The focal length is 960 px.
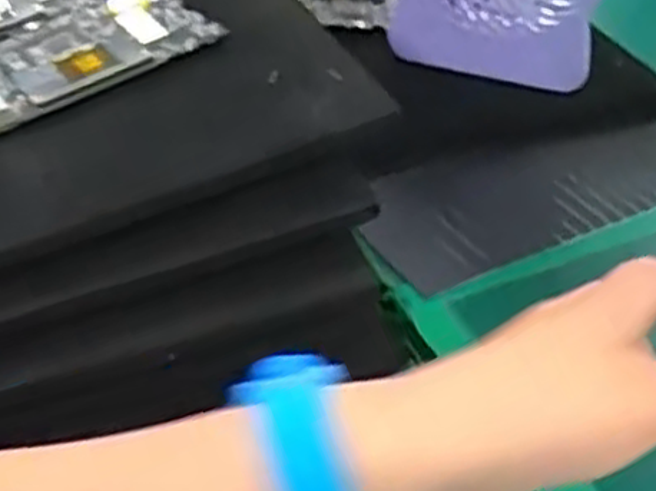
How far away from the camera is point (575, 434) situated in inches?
10.97

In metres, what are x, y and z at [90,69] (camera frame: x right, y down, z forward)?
(-0.105, -0.079, 0.441)

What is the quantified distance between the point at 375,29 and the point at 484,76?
8.7cm

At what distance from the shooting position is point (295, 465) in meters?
0.287

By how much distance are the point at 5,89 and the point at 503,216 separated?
0.290 meters

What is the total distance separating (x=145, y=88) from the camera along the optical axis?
439 millimetres

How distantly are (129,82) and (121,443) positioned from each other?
0.201 meters

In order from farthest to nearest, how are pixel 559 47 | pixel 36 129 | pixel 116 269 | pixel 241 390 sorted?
pixel 559 47
pixel 36 129
pixel 116 269
pixel 241 390

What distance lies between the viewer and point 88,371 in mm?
388

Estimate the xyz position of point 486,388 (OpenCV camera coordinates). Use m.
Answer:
(0.047, 0.042, 0.282)

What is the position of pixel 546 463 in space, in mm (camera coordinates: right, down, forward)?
(64, 64, 280)

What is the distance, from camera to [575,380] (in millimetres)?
279

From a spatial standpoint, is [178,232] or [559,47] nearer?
[178,232]

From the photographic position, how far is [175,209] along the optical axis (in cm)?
39.9

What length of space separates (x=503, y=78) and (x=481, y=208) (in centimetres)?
9.0

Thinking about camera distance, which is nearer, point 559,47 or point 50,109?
point 50,109

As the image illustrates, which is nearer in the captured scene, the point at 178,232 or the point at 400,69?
the point at 178,232

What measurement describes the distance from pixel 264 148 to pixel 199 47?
87mm

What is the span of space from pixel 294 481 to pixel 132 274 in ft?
0.434

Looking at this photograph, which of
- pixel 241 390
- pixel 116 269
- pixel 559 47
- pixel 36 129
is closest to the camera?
pixel 241 390

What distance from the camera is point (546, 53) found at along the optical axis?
587mm

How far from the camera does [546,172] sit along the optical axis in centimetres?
59.8

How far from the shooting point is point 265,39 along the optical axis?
454 mm
